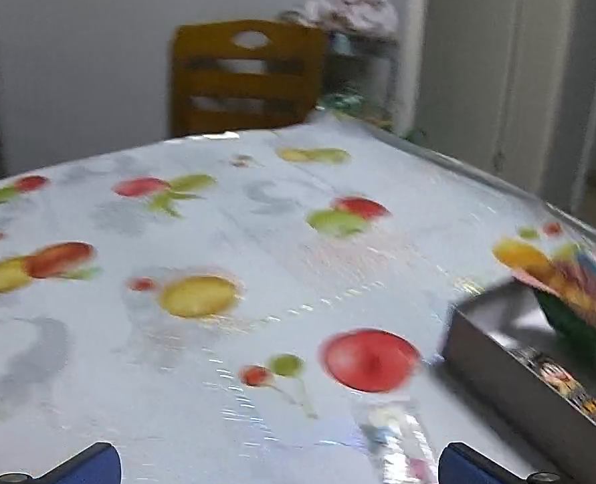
Q: What's the camera's distance to the point at (255,179)?
A) 26 centimetres
B) 12 centimetres
C) 6 centimetres
D) 55 centimetres
A: D
Q: Compare the point at (166,230) with the point at (17,99): which one is closer to the camera?
A) the point at (166,230)
B) the point at (17,99)
A: A
Q: What distance is there between the point at (17,99) and the point at (255,179)?
A) 179 centimetres
B) 103 centimetres
A: B
Q: Which sits closer to the camera, the point at (284,395) or the point at (83,308), in this frame?
A) the point at (284,395)
B) the point at (83,308)
A: A
Q: From the camera, how far is the point at (455,45)?
A) 1194 centimetres
B) 254 centimetres
C) 2587 centimetres
D) 551 centimetres
A: B
Q: The point at (160,124) is how far from the camera?
A) 145 centimetres
B) 227 centimetres
A: A
Q: how far the point at (455,45) from the point at (284,395)
A) 272 centimetres
B) 190 centimetres
C) 389 centimetres
A: A
Q: Tell me the distance between the point at (160,124) and the point at (166,230).
A) 521 centimetres
B) 241 centimetres
C) 111 centimetres
D) 1128 centimetres
A: C
